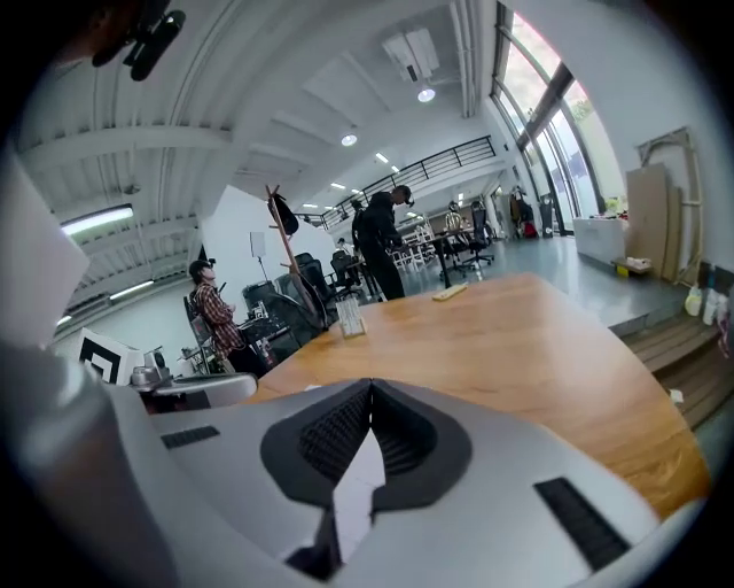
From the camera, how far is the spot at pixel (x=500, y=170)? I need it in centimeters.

368.1 cm

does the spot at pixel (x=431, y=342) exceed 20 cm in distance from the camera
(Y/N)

Y

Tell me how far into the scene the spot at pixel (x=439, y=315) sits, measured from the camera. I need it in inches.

23.4 in

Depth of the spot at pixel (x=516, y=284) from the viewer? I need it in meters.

0.573 m

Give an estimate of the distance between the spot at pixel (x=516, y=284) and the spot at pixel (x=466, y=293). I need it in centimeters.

21.1 cm

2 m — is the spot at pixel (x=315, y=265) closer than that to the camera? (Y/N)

N

